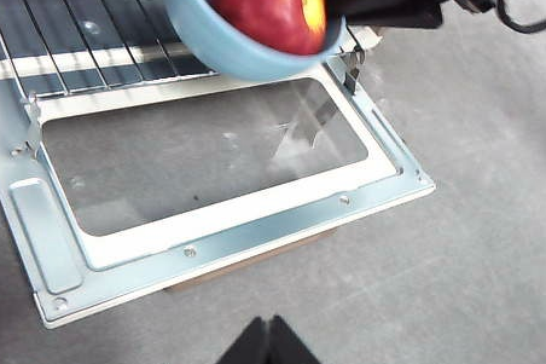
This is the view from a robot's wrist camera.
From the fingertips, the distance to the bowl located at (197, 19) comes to 25.1 cm.
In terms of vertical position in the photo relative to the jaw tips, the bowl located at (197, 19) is further up.
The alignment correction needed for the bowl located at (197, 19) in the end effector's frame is 4.4 cm left and 5.6 cm up.
